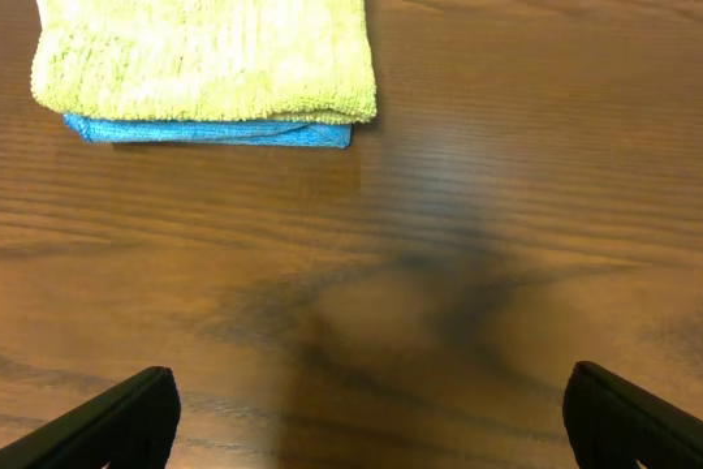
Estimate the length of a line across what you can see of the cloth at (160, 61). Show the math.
Real span ≈ 15.1 cm
Edge pixels: (34, 61), (370, 61)
Span in the image = 370 - 34 = 336 px
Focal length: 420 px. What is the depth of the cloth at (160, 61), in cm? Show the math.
Depth = focal length · real span / span in the image = 420 · 15.1 / 336 = 18.9 cm
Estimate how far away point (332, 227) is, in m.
0.220
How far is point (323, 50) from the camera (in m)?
0.209
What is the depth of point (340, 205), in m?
0.225
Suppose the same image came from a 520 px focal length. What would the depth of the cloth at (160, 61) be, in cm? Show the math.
Depth = focal length · real span / span in the image = 520 · 15.1 / 336 = 23.4 cm
